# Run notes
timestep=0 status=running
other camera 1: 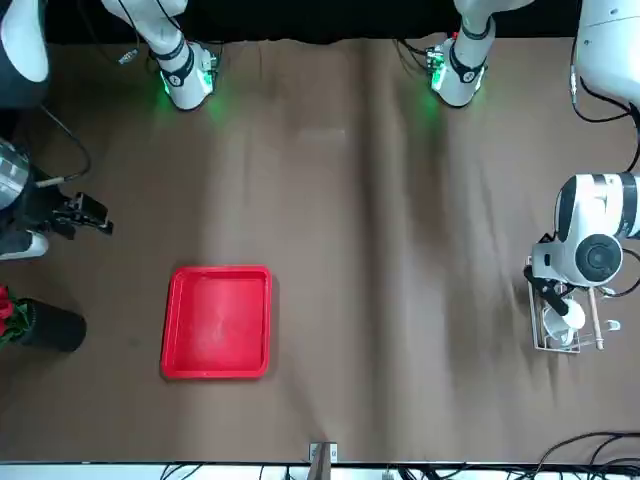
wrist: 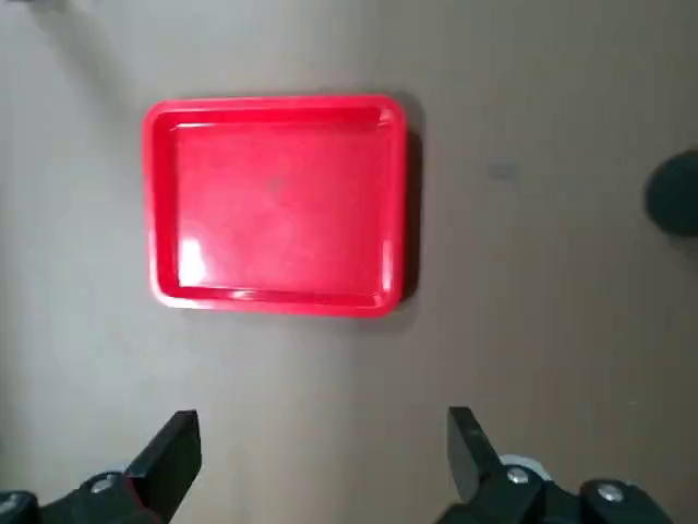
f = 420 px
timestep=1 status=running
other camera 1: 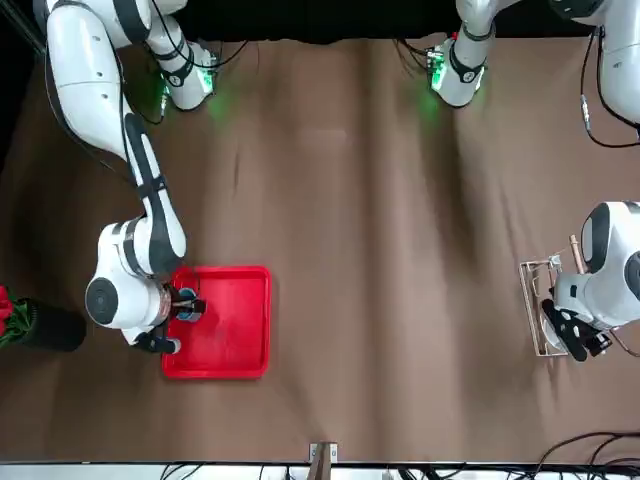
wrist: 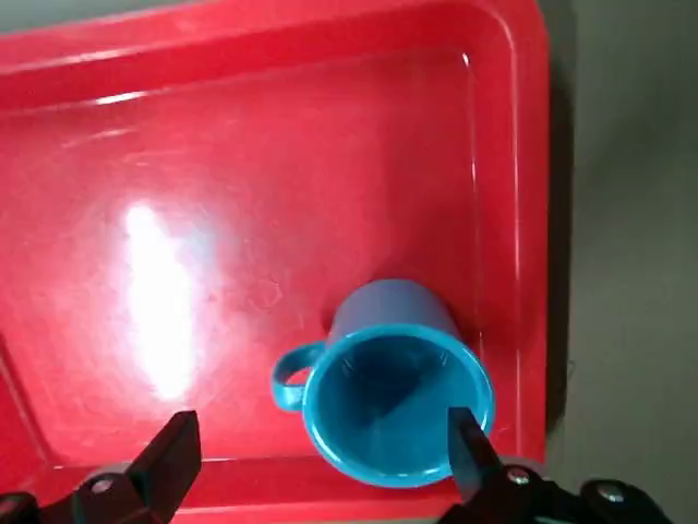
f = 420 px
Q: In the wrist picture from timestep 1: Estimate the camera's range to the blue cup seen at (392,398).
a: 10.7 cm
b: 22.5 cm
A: b
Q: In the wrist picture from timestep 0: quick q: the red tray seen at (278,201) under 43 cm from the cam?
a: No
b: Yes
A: a
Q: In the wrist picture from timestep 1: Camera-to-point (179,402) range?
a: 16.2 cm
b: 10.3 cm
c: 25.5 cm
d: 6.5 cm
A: c
